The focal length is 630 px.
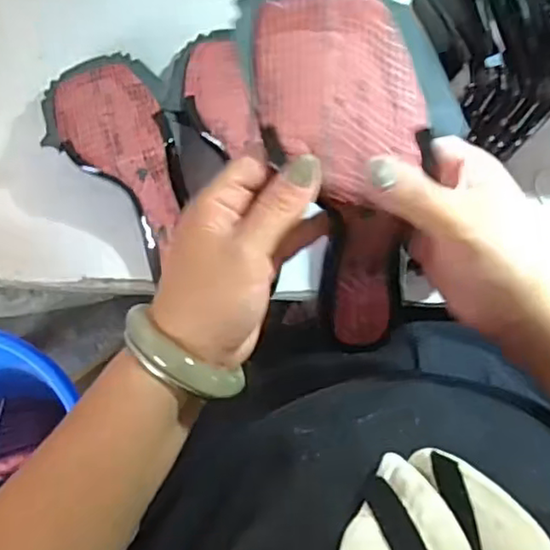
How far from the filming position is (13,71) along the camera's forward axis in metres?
0.548

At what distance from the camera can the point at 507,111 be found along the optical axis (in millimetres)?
470

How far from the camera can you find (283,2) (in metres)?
0.316

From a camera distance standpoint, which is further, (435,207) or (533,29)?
(533,29)

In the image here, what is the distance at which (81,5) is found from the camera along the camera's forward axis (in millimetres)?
551

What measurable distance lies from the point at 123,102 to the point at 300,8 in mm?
226

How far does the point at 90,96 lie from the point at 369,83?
0.281m

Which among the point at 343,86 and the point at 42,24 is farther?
the point at 42,24

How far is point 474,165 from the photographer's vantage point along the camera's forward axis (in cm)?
32.1

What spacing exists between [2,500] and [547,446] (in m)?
0.265

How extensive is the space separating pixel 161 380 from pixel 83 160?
0.833 feet

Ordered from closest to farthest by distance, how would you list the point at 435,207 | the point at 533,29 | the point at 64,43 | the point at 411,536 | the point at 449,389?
the point at 411,536
the point at 435,207
the point at 449,389
the point at 533,29
the point at 64,43

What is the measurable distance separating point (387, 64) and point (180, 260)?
142 millimetres

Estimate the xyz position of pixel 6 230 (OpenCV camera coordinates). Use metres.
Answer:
(-0.240, -0.040, 0.560)

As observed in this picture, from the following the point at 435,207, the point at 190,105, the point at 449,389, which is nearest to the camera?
the point at 435,207

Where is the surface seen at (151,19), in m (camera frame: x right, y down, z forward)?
(-0.110, -0.228, 0.559)

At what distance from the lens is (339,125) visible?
31.7 centimetres

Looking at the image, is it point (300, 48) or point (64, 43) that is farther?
point (64, 43)

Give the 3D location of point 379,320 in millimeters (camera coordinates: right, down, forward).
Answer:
(66, 29, 404)

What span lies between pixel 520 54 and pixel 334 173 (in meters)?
0.220

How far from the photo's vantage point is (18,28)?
54.3 cm

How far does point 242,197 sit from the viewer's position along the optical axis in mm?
323

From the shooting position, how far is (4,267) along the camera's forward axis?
1.834ft
